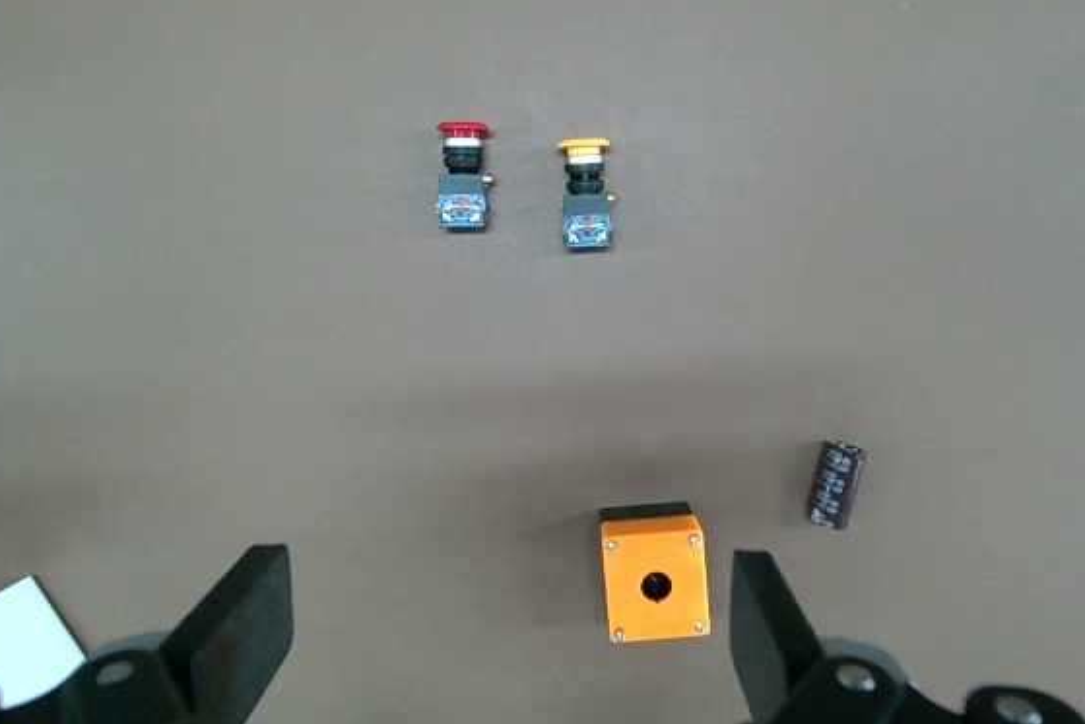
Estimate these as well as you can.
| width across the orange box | 7 cm |
